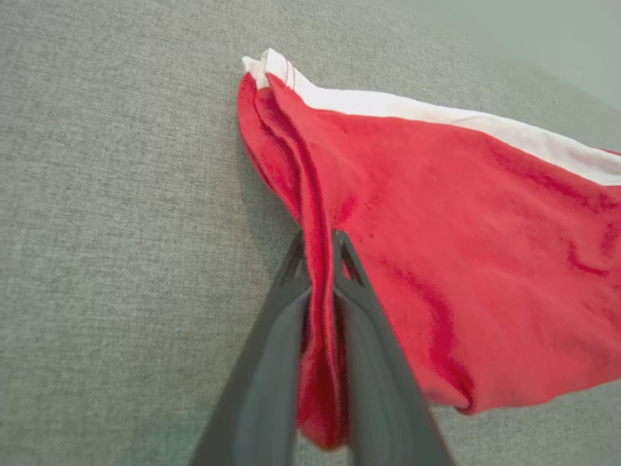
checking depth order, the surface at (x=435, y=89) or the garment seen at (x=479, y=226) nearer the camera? the garment seen at (x=479, y=226)
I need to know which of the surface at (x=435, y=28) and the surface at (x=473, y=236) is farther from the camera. the surface at (x=435, y=28)
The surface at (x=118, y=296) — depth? 4.2 in
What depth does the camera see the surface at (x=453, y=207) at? 6.5 in
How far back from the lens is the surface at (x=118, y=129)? 5.1 in
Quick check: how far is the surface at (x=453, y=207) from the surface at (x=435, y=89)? 4.6 in
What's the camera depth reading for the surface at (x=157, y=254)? 4.6 in
